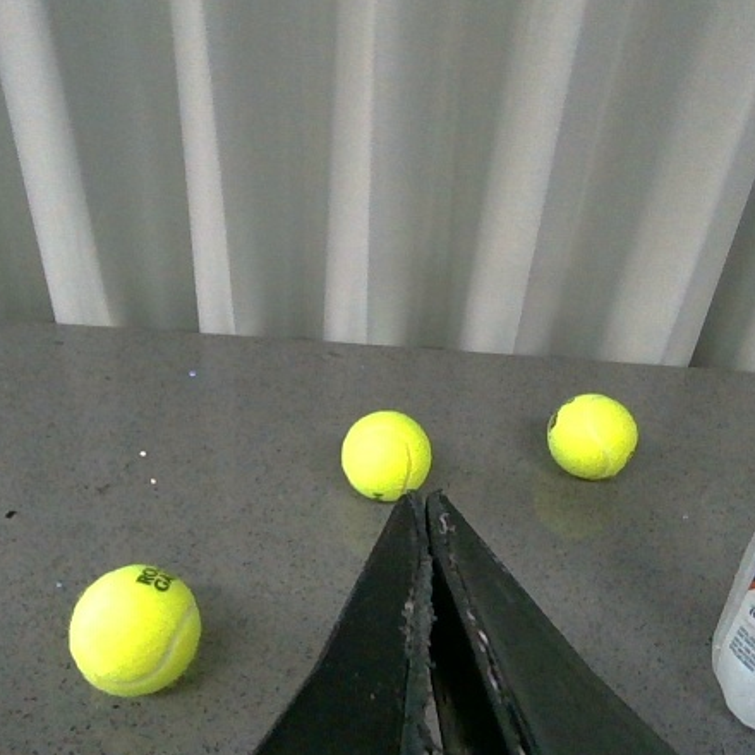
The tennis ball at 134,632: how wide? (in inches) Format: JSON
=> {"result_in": 2.6}
